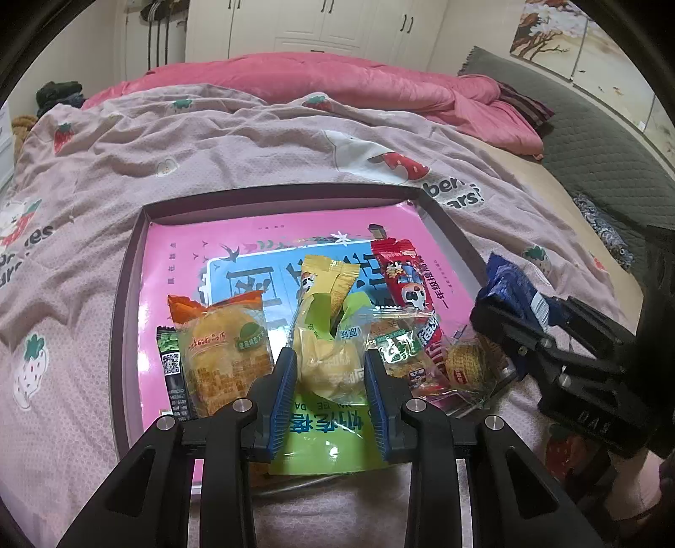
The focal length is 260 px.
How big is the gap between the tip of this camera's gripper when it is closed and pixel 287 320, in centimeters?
5.9

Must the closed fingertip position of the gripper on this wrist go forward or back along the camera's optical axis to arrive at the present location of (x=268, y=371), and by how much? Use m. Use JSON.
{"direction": "back", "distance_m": 0.019}

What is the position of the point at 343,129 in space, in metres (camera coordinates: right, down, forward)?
(0.018, -0.253, 0.359)

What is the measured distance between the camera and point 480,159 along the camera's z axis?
418 millimetres

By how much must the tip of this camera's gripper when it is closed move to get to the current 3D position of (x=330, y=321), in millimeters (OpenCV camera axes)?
(0, -18, 5)

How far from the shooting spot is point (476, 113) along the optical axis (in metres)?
0.768

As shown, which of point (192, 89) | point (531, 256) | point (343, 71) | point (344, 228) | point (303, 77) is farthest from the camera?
point (343, 71)

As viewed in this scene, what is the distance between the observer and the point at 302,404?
11.6cm

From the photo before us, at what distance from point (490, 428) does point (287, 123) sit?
1.359 ft

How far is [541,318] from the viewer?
4.98 inches

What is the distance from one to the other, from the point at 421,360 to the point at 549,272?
11.97 inches

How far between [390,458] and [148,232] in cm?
24.0

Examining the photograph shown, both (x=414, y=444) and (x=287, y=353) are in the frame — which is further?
(x=287, y=353)

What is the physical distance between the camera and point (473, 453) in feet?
0.204

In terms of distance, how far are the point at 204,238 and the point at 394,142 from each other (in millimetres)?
351

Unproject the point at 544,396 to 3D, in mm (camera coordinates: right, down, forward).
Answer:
(99, 50, 84)

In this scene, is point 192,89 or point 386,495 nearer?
point 386,495

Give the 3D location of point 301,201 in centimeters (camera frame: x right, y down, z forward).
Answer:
(-3.1, -8.7, 24.8)

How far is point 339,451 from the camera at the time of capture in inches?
4.03

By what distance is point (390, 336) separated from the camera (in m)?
0.148

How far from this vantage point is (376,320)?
0.151m

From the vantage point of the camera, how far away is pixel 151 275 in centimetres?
17.1

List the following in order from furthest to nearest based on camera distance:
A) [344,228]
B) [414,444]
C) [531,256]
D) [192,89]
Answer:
[192,89]
[531,256]
[344,228]
[414,444]

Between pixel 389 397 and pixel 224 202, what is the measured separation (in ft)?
0.704

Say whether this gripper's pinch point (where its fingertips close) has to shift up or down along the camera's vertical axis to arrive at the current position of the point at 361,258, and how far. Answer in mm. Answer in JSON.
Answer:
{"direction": "up", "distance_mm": 62}

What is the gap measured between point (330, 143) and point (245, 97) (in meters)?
0.282

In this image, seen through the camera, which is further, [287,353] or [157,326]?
[157,326]
